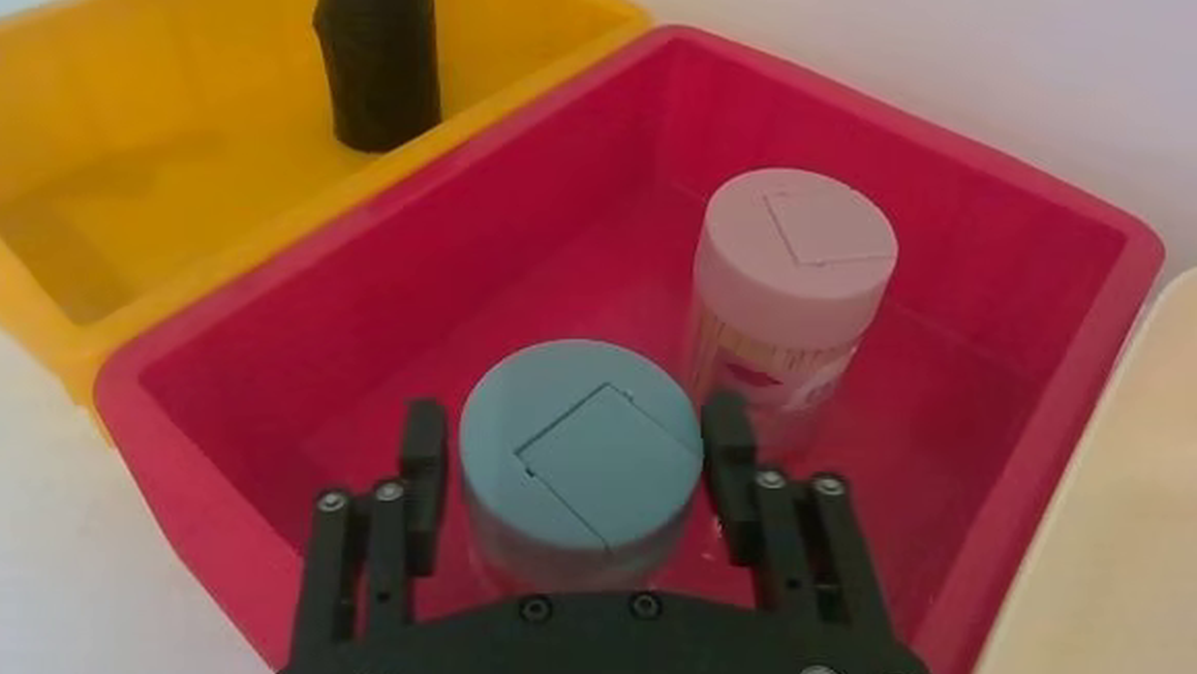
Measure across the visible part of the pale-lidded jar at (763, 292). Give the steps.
Real span ~ 4.9 cm
Opposite edges: (695, 255), (860, 346)
Span in pixels = sqrt((860 - 695)**2 + (346 - 255)**2) = 188 px
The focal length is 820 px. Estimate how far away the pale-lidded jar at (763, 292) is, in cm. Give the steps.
Distance from the camera = focal length * real span / span in pixels = 820 * 4.9 / 188 = 21.4 cm
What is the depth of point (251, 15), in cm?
37.3
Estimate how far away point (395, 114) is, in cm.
35.1
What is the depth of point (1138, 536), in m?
0.242
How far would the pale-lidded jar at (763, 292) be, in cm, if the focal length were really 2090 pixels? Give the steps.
Distance from the camera = focal length * real span / span in pixels = 2090 * 4.9 / 188 = 54.5 cm
